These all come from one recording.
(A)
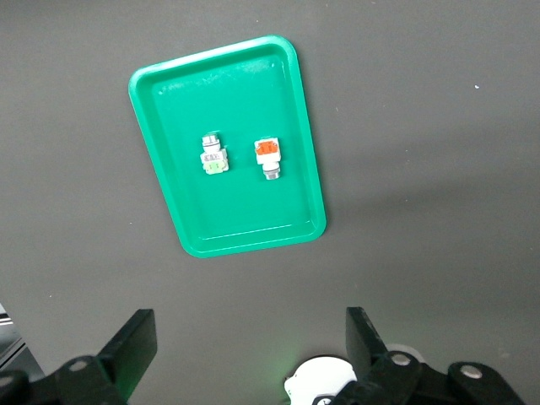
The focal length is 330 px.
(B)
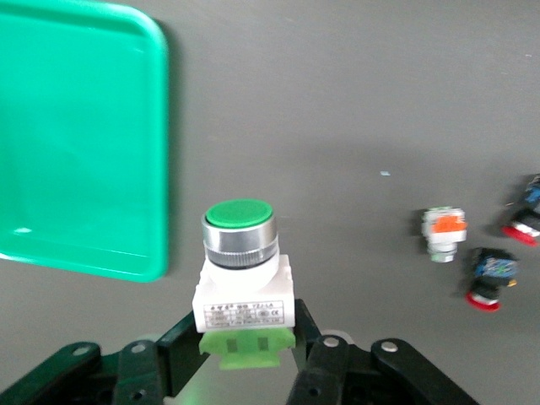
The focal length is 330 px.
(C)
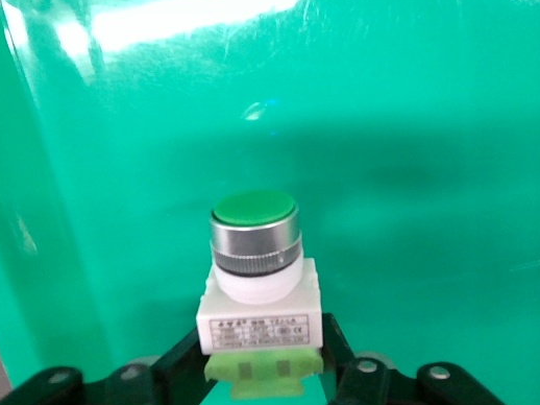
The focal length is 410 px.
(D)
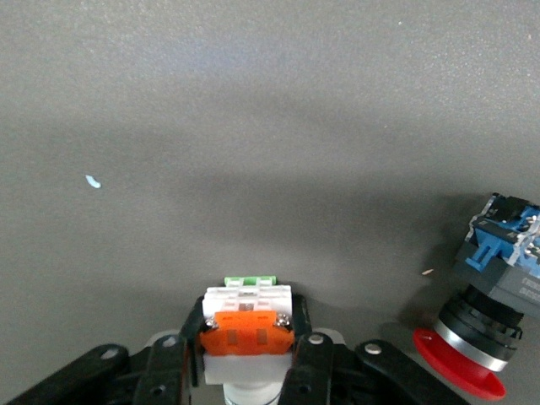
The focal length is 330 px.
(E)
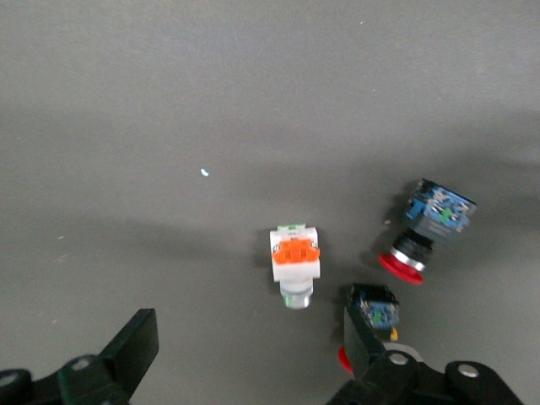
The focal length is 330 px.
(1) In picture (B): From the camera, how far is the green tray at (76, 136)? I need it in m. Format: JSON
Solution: {"result_m": 0.40}
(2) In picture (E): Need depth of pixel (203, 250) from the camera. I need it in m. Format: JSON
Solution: {"result_m": 0.28}
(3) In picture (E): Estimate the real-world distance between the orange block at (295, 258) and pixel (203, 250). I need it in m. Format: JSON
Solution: {"result_m": 0.08}
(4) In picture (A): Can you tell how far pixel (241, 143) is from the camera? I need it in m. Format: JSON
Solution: {"result_m": 0.55}
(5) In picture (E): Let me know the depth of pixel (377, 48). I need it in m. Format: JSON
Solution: {"result_m": 0.23}
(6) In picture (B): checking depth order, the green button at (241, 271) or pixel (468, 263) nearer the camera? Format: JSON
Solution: {"result": "green button at (241, 271)"}
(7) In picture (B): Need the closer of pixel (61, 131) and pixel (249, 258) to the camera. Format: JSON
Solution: {"result": "pixel (249, 258)"}
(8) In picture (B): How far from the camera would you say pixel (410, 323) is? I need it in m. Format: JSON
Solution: {"result_m": 0.47}
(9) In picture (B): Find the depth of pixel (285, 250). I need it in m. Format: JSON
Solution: {"result_m": 0.44}
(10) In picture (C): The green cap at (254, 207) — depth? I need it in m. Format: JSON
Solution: {"result_m": 0.12}
